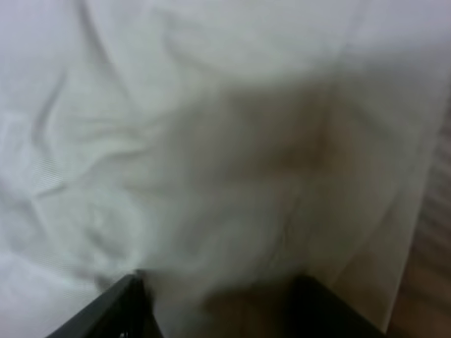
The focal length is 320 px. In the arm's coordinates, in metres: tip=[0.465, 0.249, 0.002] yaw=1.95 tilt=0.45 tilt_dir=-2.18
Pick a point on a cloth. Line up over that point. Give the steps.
Cloth: at (184, 139)
Going straight down, the gripper lands at: (225, 279)
Gap right in the image ≈ -0.015 m
Gap up in the image ≈ 0.046 m
Image right, in the arm's axes = (cos(yaw), sin(yaw)) = (cos(1.95), sin(1.95)) = (-0.370, 0.929)
Image up, in the arm's axes = (-sin(yaw), cos(yaw)) = (-0.929, -0.370)
Move = gap right · image right + gap up · image up = -0.015 · (-0.370, 0.929) + 0.046 · (-0.929, -0.370) = (-0.037, -0.031) m
Goal = tip + move = (0.465, 0.249) + (-0.037, -0.031) = (0.428, 0.218) m
Distance to move = √((-0.037)² + (-0.031)²) = 0.048 m
Lined up before the move (within 0.02 m)? 0.048 ≥ 0.02, so no
